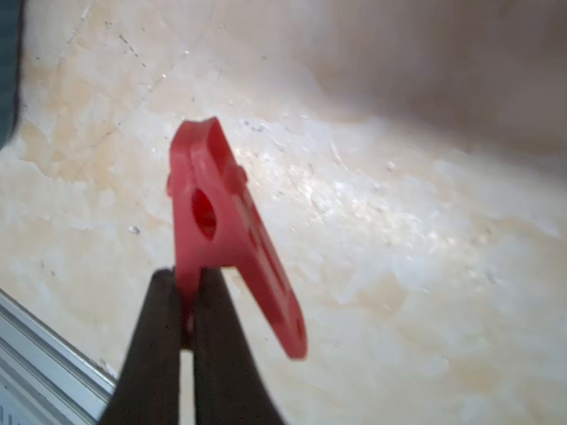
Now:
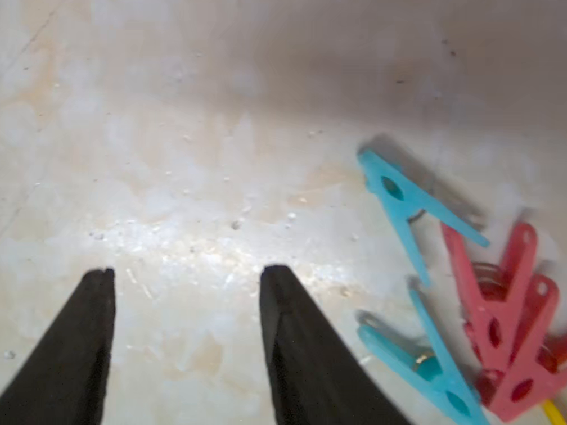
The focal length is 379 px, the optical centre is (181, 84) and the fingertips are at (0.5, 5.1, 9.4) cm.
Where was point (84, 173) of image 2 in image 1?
[249, 46]
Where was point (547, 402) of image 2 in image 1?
out of view
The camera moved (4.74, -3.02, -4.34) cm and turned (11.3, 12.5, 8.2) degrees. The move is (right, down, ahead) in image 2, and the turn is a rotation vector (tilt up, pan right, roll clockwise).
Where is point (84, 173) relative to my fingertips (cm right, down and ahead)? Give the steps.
Match in image 1: (249, 46)
Lens distortion: small
With the camera's turn undone = (249, 46) rotated by (-11.3, -12.5, -8.2) degrees = (165, 118)
Disparity in x = 165 − 84 = 81 px
Pixels from centre = 165 − 181 = -16 px
Depth = (focal length × move right − pixels from centre × move ahead) / disparity = (379 × 4.74 − (-16) × (-4.34)) / 81 = (1796.46 − 69.44) / 81 = 1727.02 / 81 = 21.3 cm
Right of the camera ≈ -5.5 cm
Down from the camera ≈ 4.7 cm
From the fingertips = (right, down, depth) − fingertips = (-5.5, 4.7, 21.3) − (0.5, 5.1, 9.4) = (-6.0, -0.4, 11.9) cm
Between the fingers? no
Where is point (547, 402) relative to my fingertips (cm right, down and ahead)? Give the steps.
Match in image 1: out of view, so can't triangulate
Depth ≈ 15.4 cm
Right of the camera ≈ 14.9 cm
Down from the camera ≈ 12.1 cm
From the fingertips = (right, down, depth) − fingertips = (14.9, 12.1, 15.4) − (0.5, 5.1, 9.4) = (14.4, 7.0, 6.0) cm
Between the fingers? no
